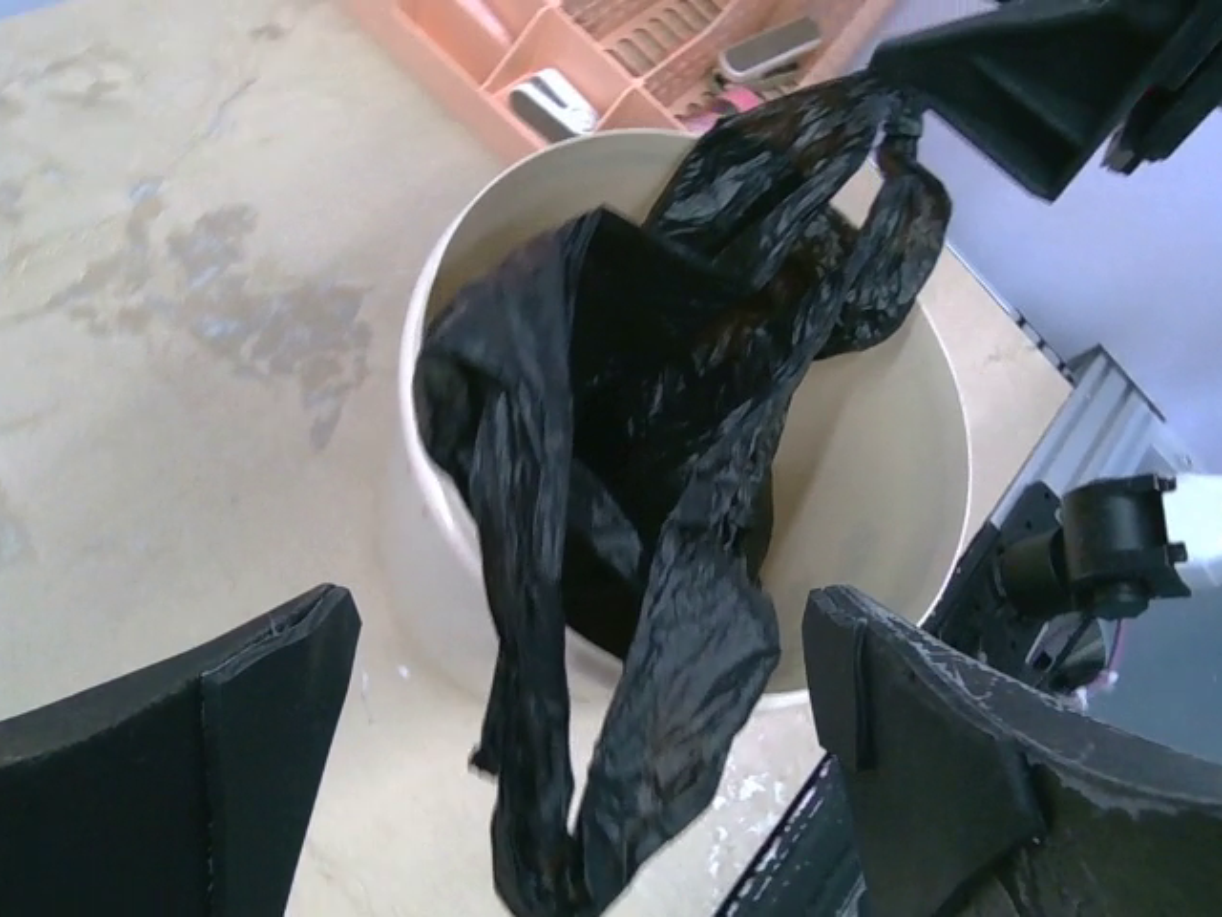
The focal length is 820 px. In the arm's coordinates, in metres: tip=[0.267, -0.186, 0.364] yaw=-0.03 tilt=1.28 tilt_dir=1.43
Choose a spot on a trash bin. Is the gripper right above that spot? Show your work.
Trash bin: pixel (871, 469)
Where the gripper would land: (522, 657)
Gap right in the picture ≈ 0.193 m
Gap up in the picture ≈ 0.125 m
Picture right, in the arm's axes = (cos(yaw), sin(yaw)) = (cos(-0.03), sin(-0.03)) = (1.000, -0.030)
Picture up, in the arm's axes = (-sin(yaw), cos(yaw)) = (0.030, 1.000)
Move = gap right * picture right + gap up * picture up = 0.193 * (1.000, -0.030) + 0.125 * (0.030, 1.000) = (0.197, 0.119) m
Target = tip + move = (0.267, -0.186) + (0.197, 0.119) = (0.464, -0.067) m
Distance to move = sqrt(0.197^2 + 0.119^2) = 0.230 m
Lined up (within 0.02 m)? 0.230 >= 0.02, so no
